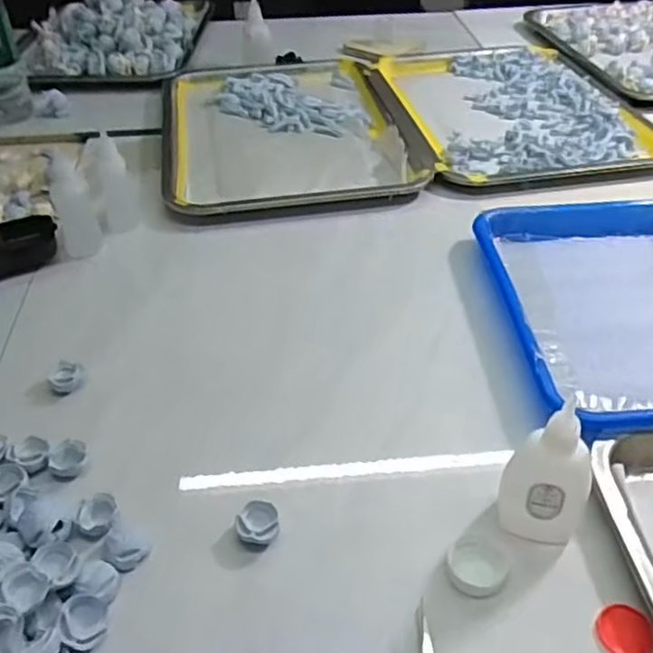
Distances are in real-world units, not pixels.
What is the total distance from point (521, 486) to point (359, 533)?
90mm

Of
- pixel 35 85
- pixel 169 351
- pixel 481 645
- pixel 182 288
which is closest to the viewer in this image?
pixel 481 645

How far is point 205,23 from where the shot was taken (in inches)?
39.49

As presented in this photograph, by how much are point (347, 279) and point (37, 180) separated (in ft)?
1.241

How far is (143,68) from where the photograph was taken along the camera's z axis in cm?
86.8

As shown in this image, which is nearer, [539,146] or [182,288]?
[182,288]

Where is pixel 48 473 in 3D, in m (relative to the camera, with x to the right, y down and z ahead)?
(-0.165, 0.087, 0.391)

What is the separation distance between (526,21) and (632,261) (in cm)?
59.8

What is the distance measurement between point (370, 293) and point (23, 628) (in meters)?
0.330

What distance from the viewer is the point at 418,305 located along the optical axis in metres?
0.518

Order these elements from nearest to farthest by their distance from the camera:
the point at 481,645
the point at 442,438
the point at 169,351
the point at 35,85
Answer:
the point at 481,645
the point at 442,438
the point at 169,351
the point at 35,85

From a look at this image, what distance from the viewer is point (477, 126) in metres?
0.743

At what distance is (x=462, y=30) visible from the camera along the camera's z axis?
100.1 cm

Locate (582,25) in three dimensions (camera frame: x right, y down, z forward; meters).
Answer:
(0.369, -0.433, 0.950)

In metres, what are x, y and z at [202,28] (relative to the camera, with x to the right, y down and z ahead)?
(-0.187, -0.447, 0.990)

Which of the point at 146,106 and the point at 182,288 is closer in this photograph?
the point at 182,288

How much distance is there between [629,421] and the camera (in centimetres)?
38.9

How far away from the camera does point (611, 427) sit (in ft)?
1.275

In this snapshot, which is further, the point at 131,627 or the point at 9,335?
the point at 9,335

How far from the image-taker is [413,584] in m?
0.340

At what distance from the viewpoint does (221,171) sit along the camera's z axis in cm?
68.6

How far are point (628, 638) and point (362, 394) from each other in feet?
0.675

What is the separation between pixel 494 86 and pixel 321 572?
2.216 ft
